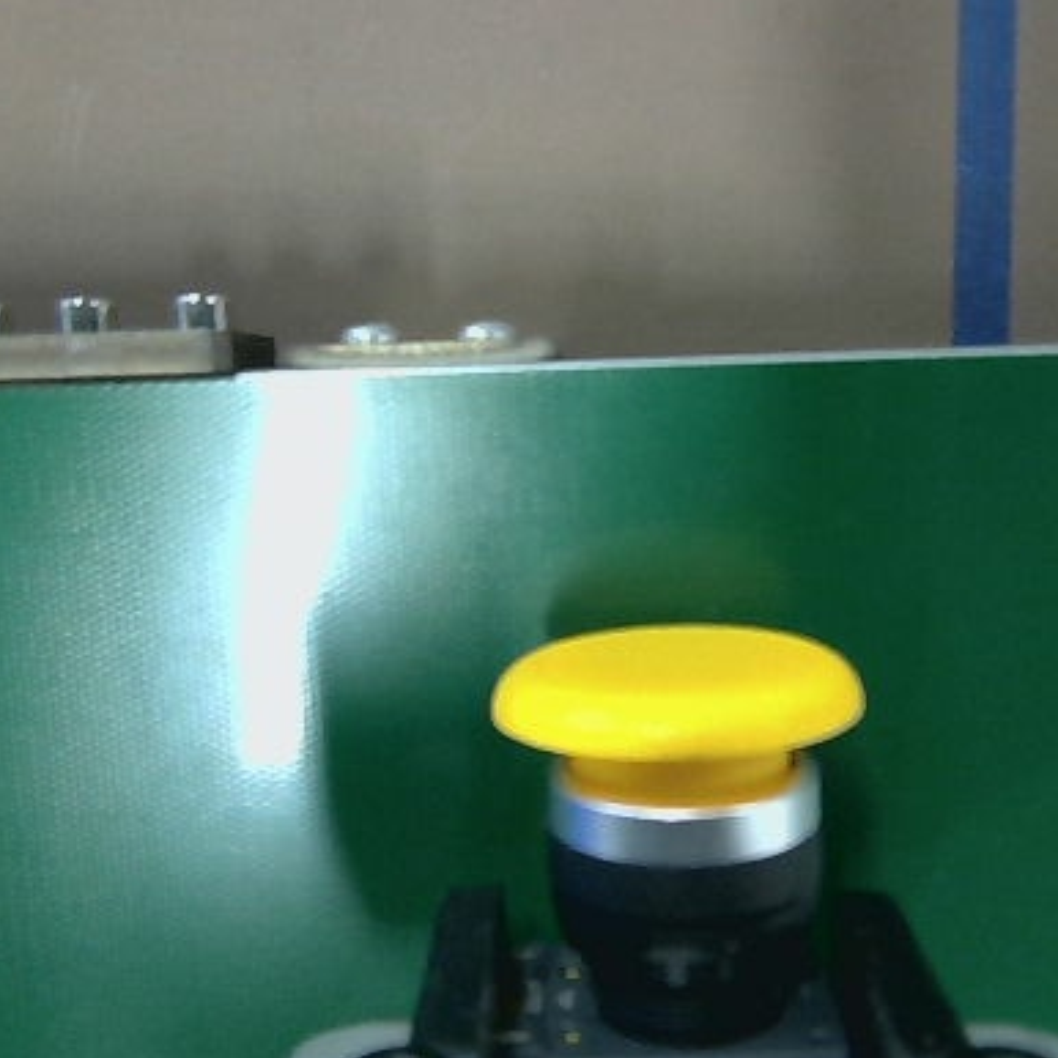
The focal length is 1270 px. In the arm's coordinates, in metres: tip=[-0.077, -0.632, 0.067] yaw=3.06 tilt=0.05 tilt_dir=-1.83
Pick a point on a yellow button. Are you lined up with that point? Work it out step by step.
Yellow button: at (681, 697)
Going straight down, the gripper lands at: (687, 962)
Offset right in the picture ≈ -0.002 m
Offset up in the picture ≈ 0.039 m
Picture right, in the arm's axes = (cos(yaw), sin(yaw)) = (cos(3.06), sin(3.06)) = (-0.997, 0.082)
Picture up, in the arm's axes = (-sin(yaw), cos(yaw)) = (-0.082, -0.997)
Move = offset right × picture right + offset up × picture up = -0.002 × (-0.997, 0.082) + 0.039 × (-0.082, -0.997) = (-0.001, -0.039) m
New position = tip + move = (-0.077, -0.632) + (-0.001, -0.039) = (-0.078, -0.671) m
Distance to move = √((-0.001)² + (-0.039)²) = 0.039 m
Lined up (within 0.02 m)? 0.039 ≥ 0.02, so no
